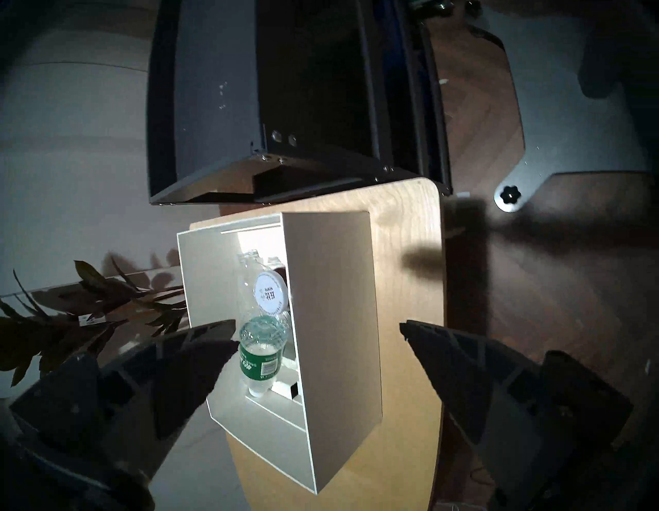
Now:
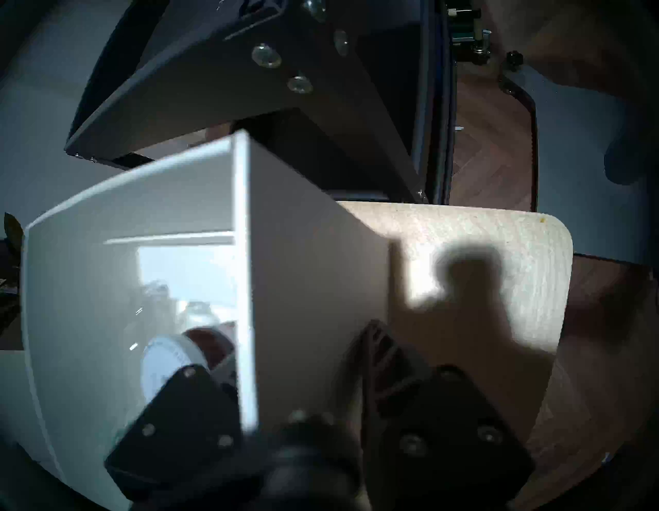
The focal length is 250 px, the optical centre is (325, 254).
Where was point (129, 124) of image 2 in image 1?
[201, 185]
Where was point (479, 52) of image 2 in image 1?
[441, 7]
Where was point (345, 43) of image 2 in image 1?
[294, 140]
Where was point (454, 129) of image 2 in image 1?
[438, 84]
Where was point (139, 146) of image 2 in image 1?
[205, 192]
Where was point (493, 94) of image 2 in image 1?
[465, 42]
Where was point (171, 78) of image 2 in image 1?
[227, 169]
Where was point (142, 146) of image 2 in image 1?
[207, 191]
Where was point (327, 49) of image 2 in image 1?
[287, 149]
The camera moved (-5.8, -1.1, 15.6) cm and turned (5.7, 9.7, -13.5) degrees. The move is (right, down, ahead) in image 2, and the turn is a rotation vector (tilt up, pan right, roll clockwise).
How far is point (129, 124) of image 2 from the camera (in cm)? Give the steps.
Same point in image 1: (201, 185)
Lens distortion: too large to triangulate
Depth: about 16.4 cm
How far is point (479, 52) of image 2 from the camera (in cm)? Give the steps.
Same point in image 1: (441, 7)
Lens distortion: too large to triangulate
Depth: about 73.4 cm
